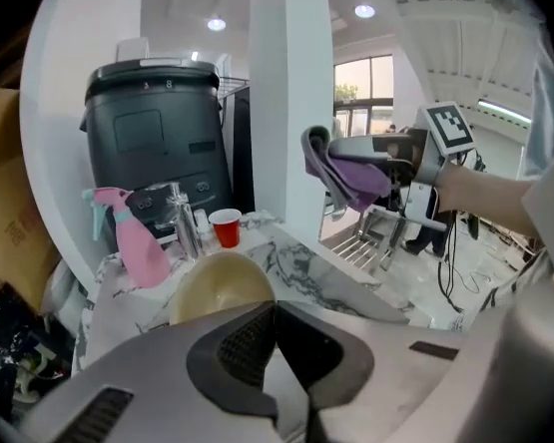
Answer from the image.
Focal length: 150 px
### What's the camera depth reading for the bowl? A rough figure will do. Answer in a sentence. It may not be in the frame, in which case answer 'absent'.
I'd say 124 mm.

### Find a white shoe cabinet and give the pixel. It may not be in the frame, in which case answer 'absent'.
absent

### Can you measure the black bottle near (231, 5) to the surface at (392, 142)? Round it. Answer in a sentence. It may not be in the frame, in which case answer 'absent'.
absent

